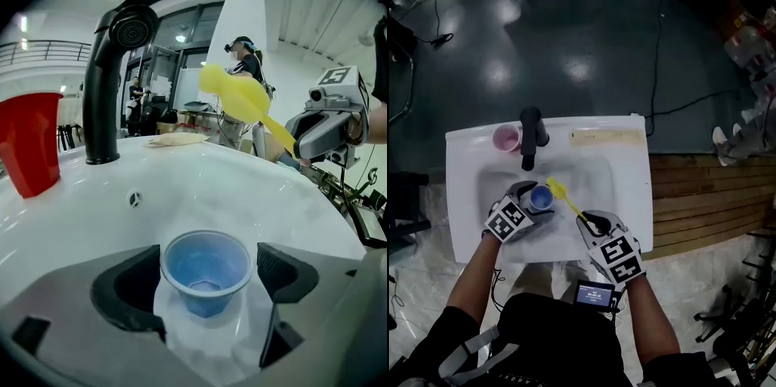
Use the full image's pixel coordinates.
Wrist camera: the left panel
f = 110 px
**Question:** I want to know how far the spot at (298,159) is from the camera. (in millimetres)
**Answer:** It's roughly 95 millimetres from the lens.

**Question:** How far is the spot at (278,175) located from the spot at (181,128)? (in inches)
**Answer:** I'd say 75.7 inches.

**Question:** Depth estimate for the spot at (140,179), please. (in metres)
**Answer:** Roughly 0.130 metres.

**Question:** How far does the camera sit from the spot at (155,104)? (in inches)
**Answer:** Somewhere near 75.9 inches.

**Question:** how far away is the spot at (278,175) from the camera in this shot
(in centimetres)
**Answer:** 20.4 centimetres, roughly.

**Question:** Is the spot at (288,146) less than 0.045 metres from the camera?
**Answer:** no

